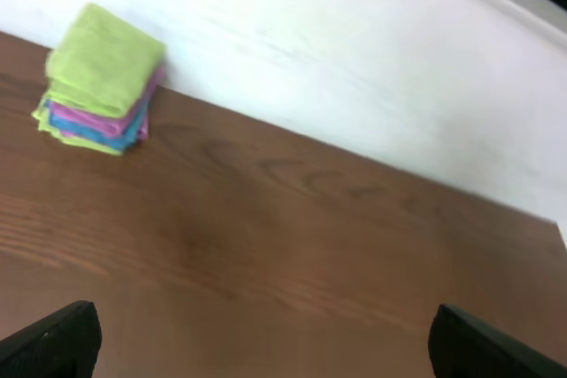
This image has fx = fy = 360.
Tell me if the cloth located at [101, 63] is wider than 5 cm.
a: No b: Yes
b
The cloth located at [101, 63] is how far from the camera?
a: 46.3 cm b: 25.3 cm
a
